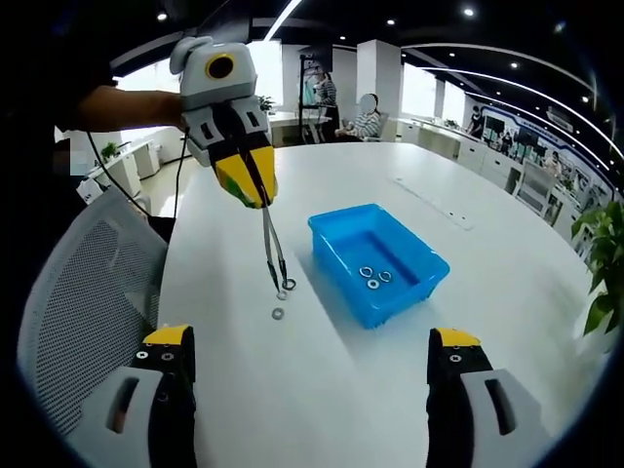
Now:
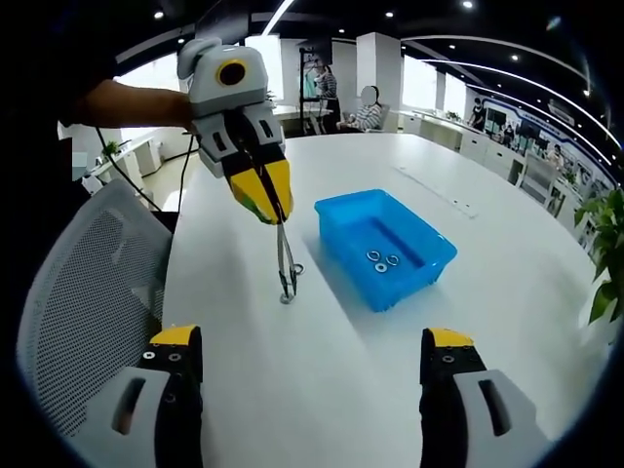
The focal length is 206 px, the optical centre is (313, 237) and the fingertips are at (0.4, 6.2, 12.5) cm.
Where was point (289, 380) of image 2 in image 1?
[279, 391]
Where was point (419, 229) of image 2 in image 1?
[413, 245]
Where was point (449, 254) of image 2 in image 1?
[442, 272]
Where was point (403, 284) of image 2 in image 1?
[394, 301]
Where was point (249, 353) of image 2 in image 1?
[240, 363]
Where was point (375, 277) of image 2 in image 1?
[367, 294]
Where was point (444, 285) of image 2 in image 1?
[436, 301]
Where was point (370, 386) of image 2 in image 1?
[359, 400]
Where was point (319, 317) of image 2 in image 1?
[310, 332]
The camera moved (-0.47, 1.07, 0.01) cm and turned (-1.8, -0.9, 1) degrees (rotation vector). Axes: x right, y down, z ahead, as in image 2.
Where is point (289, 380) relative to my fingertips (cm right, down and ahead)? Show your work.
Match in image 1: (279, 391)
Lens distortion: too large to triangulate
Estimated depth ≈ 15.2 cm
Right of the camera ≈ -2.2 cm
Down from the camera ≈ 12.9 cm
Offset = (right, down, depth) - fingertips = (-2.2, 12.9, 15.2) - (0.4, 6.2, 12.5) = (-2.6, 6.7, 2.7) cm
Between the fingers? no
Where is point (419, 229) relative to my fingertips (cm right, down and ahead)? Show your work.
Match in image 1: (413, 245)
Lens distortion: small
Without the rotation = (413, 245) rotated by (1.8, 0.9, -1) degrees = (417, 237)
Shift in y = 237 - 229 = 8 px, too small to triangulate
Estimated depth ≈ 25.4 cm
Right of the camera ≈ 14.4 cm
Down from the camera ≈ -1.1 cm
Offset = (right, down, depth) - fingertips = (14.4, -1.1, 25.4) - (0.4, 6.2, 12.5) = (14.0, -7.3, 12.9) cm
Between the fingers? no
